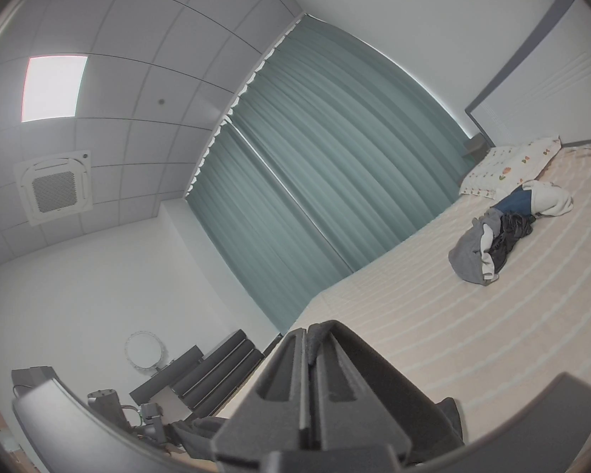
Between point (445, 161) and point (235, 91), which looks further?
point (235, 91)

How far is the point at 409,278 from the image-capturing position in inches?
30.21

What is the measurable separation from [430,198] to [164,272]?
3492 millimetres

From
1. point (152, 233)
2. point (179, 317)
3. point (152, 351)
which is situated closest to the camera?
point (152, 351)

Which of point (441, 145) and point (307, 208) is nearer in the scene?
point (441, 145)

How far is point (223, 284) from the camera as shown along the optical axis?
2685 millimetres

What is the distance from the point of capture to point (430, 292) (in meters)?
0.563

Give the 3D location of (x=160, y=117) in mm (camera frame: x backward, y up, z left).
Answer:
(-1572, 1324, 1532)

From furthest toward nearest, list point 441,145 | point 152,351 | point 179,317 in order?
point 179,317 > point 152,351 > point 441,145

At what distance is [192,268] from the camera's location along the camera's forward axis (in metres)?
2.628

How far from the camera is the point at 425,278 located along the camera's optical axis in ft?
2.166

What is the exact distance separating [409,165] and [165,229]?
3.543m

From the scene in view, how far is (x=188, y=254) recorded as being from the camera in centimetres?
260.5

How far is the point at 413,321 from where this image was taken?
508 millimetres

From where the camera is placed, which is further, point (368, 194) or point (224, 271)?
point (224, 271)

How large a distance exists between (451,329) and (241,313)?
106.70 inches

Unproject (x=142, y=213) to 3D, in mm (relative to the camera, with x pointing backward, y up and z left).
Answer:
(-2542, 369, 2552)

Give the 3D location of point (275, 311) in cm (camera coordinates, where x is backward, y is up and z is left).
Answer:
(-267.7, -114.2, 30.1)

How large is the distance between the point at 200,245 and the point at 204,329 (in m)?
1.290

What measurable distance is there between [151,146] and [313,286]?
2.665 metres

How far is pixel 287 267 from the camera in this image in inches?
92.25

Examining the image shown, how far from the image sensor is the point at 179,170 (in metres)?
2.466

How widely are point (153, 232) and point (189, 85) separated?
2.311 m
